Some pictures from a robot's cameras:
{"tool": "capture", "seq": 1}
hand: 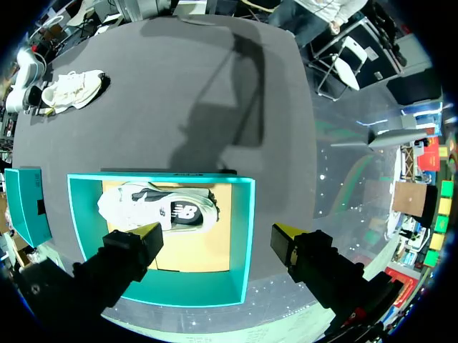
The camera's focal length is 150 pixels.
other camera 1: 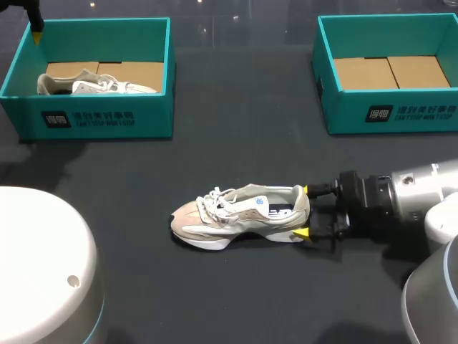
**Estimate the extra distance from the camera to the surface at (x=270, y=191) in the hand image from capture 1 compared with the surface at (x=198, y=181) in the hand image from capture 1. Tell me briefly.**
Roughly 171mm farther from the camera.

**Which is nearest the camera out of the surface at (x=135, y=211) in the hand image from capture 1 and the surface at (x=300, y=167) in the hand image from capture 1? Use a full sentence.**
Pretty sure it's the surface at (x=135, y=211) in the hand image from capture 1.

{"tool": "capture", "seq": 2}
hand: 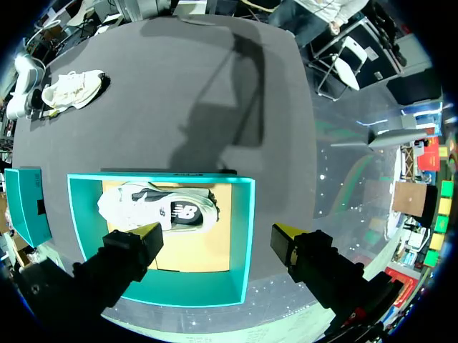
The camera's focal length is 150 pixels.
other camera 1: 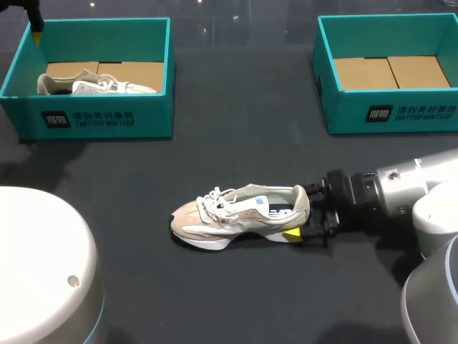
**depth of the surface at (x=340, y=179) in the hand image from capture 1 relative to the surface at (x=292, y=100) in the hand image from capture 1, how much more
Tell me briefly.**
That's about 1019mm.

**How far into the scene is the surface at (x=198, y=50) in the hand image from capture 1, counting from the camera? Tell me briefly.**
It's 350mm away.

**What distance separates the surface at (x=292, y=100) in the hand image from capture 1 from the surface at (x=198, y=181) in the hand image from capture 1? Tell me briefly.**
Roughly 390mm in a straight line.

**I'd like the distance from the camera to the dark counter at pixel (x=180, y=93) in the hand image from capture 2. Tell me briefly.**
That's 350mm.

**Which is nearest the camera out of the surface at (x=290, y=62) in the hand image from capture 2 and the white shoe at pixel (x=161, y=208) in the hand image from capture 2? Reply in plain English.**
Should be the white shoe at pixel (x=161, y=208) in the hand image from capture 2.

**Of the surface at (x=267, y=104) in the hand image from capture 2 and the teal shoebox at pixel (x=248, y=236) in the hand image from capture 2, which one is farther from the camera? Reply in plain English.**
The surface at (x=267, y=104) in the hand image from capture 2, by depth.

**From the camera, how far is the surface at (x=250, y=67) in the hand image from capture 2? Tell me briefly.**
About 380mm.

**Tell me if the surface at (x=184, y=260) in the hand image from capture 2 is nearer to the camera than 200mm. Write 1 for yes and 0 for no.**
0

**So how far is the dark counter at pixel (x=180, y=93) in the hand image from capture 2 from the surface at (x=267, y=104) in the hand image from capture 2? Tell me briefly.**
Just about 243mm.

